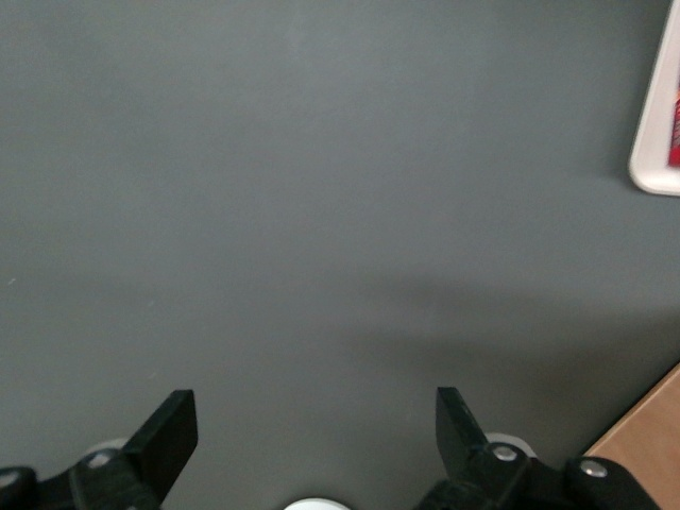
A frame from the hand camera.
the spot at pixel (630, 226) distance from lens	47.8 cm.
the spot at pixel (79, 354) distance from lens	60.6 cm.
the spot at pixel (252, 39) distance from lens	47.2 cm.
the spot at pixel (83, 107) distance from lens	51.2 cm.
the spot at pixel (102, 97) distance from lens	50.7 cm.
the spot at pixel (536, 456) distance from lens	56.7 cm.
